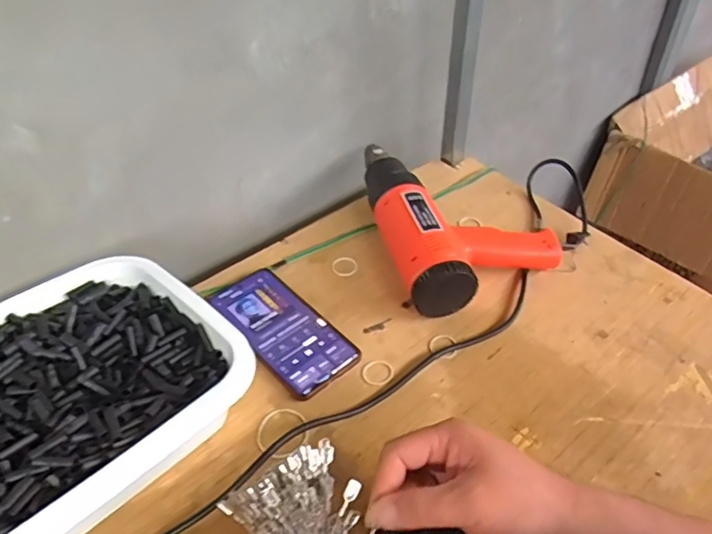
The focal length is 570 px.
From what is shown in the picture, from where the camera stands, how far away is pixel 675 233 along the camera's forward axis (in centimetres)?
126.1

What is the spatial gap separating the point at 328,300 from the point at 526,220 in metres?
0.287

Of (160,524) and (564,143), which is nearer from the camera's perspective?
(160,524)

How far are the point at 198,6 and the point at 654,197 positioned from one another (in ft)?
3.602

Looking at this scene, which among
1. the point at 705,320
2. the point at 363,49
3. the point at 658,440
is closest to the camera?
the point at 658,440

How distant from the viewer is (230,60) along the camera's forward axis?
2.101ft

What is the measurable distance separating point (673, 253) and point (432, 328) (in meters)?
0.975

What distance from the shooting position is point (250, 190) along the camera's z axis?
0.716m

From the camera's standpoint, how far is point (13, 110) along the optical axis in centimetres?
52.2

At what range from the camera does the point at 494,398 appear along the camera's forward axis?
52.7 centimetres

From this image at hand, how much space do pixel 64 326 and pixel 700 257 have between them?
1.271 meters

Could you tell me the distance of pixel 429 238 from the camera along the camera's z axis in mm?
589

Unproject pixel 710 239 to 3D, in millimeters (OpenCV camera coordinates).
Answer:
(809, -64, 1216)

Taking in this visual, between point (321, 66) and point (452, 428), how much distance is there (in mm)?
489

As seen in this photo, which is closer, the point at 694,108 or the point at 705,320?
the point at 705,320

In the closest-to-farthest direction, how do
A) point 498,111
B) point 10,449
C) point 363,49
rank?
1. point 10,449
2. point 363,49
3. point 498,111

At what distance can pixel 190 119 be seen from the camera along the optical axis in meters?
0.637

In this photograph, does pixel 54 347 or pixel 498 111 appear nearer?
pixel 54 347

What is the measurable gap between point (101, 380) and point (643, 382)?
1.625 feet

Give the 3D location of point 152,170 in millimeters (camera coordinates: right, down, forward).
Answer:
(-208, -99, 626)

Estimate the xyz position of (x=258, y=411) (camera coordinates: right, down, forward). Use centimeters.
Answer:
(-8.6, 13.2, 53.0)

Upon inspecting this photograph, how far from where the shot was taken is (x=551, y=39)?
3.394ft

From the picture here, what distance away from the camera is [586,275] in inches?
25.51
